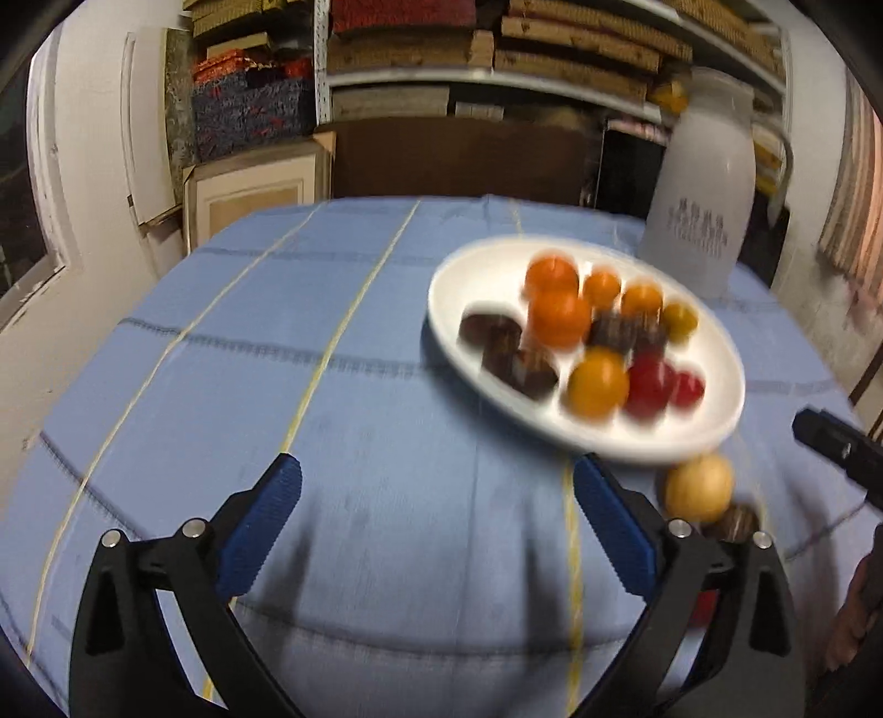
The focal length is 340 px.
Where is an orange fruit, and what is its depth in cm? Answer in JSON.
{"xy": [559, 317], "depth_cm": 21.4}
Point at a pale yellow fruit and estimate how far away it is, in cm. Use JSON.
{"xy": [700, 484], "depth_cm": 12.5}
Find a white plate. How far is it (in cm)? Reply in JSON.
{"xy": [485, 273], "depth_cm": 28.9}
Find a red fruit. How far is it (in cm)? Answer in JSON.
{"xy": [688, 392], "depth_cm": 17.8}
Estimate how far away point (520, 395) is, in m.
0.179
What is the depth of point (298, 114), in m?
0.905
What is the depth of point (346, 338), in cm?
25.2
